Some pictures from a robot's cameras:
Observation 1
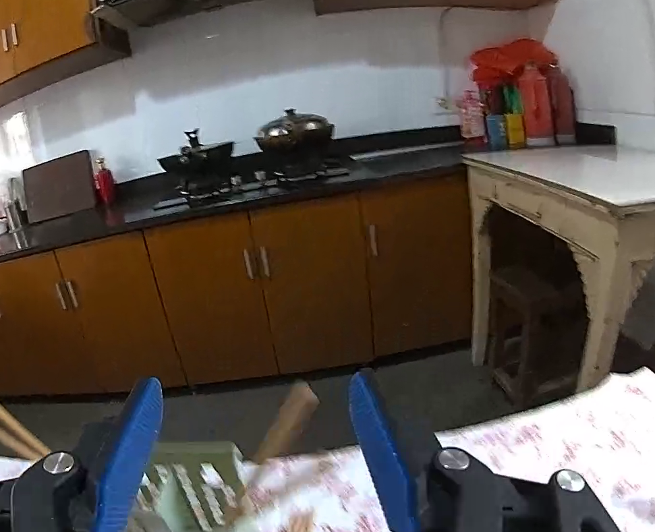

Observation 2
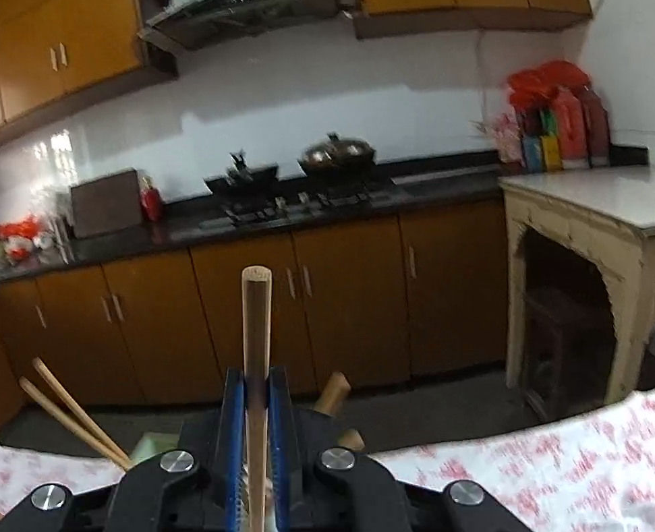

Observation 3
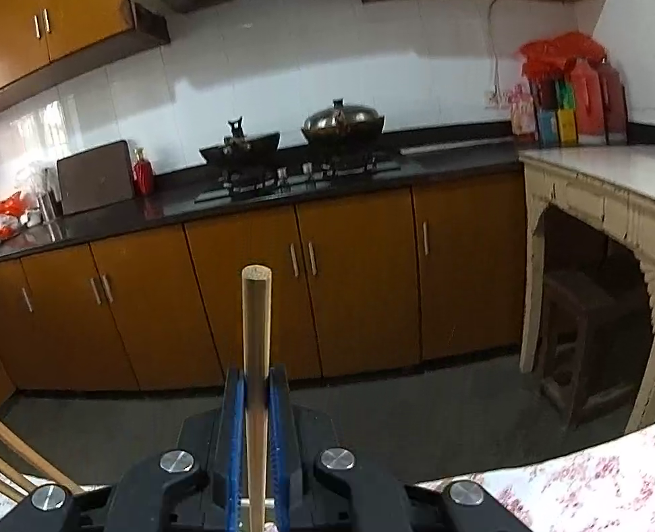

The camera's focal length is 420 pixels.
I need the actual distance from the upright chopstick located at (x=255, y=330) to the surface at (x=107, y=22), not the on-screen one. 1.69 meters
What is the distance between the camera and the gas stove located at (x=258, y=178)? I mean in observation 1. 1.54 meters
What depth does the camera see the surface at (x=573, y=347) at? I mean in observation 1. 1.39 meters
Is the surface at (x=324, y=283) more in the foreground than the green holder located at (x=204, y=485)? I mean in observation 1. no
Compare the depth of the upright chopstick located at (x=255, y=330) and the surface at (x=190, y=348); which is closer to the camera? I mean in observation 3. the upright chopstick located at (x=255, y=330)
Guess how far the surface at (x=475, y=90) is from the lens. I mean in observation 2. 1.85 meters
